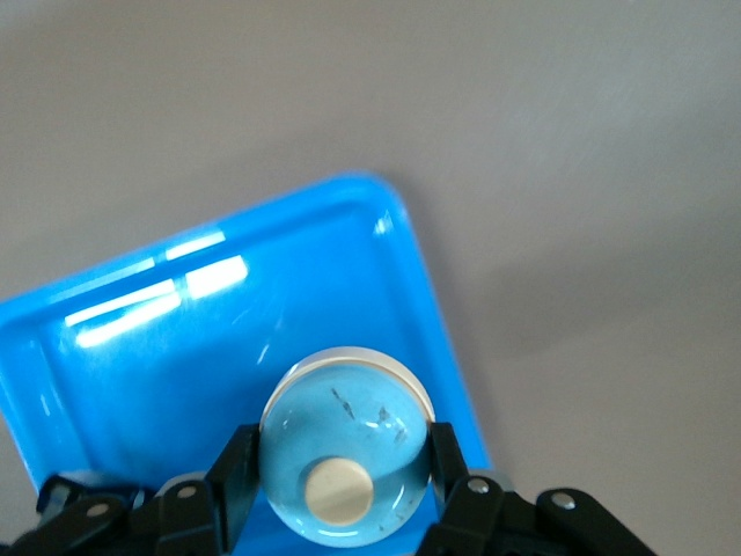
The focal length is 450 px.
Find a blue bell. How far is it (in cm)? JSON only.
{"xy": [344, 462], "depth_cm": 12.7}
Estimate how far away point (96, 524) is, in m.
0.10
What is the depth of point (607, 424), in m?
0.32
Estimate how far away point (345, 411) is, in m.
0.13
